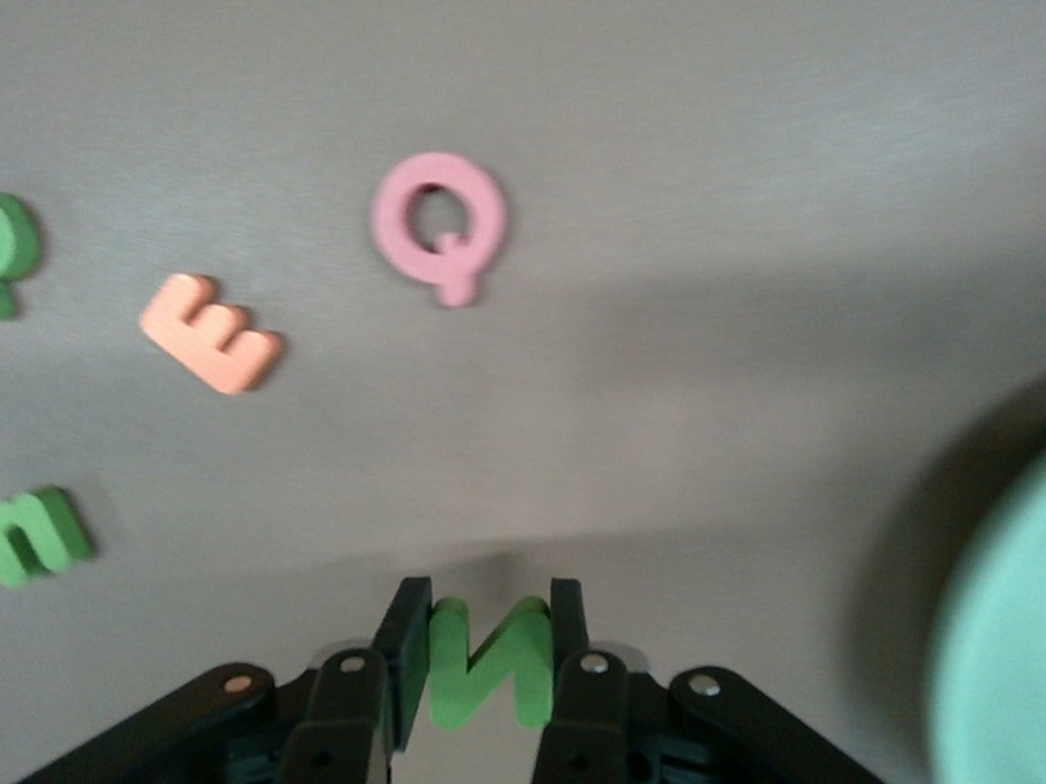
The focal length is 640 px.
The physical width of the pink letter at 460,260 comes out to 3.4 centimetres.
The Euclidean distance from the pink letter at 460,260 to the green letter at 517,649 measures 9.7 centimetres.
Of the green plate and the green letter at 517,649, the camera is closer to the green letter.
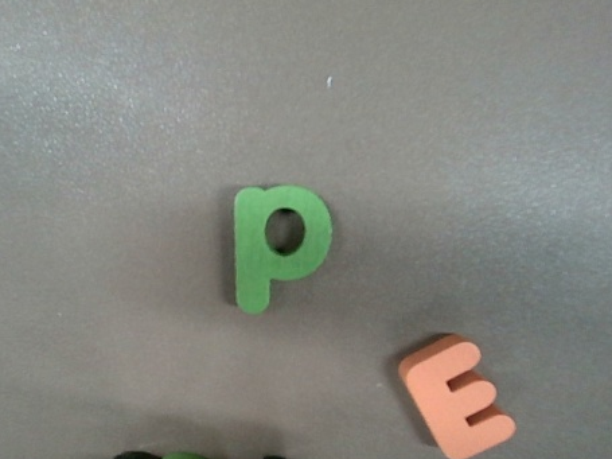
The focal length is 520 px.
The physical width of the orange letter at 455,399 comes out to 1.9 centimetres.
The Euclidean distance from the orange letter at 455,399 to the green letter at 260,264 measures 6.4 centimetres.
